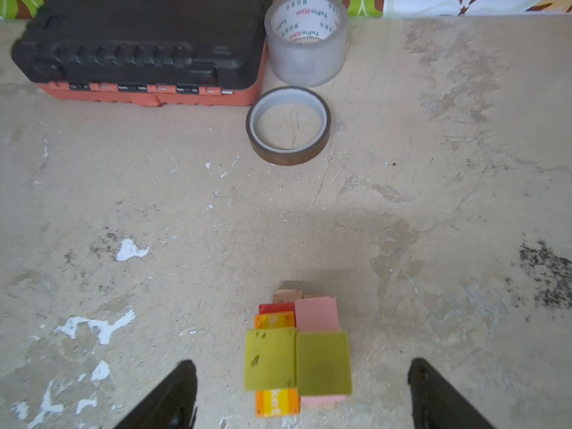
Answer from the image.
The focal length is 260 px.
Scrolling through this picture from its upper end, which of the orange block at 277,401 or the pink block at 316,314 do you come across first?
the pink block

At a constant speed, which of the pink block at 316,314 or the brown tape roll at 288,125 would the camera reach later if heading straight for it?
the brown tape roll

If depth is the z coordinate along the optical axis, pointing away from the lens, is the depth of the brown tape roll at 288,125 higher than that of the orange block at 277,401?
yes

In a coordinate system for this image where y increases upward, would the orange block at 277,401 get a lower y value than the brown tape roll at 288,125?
yes

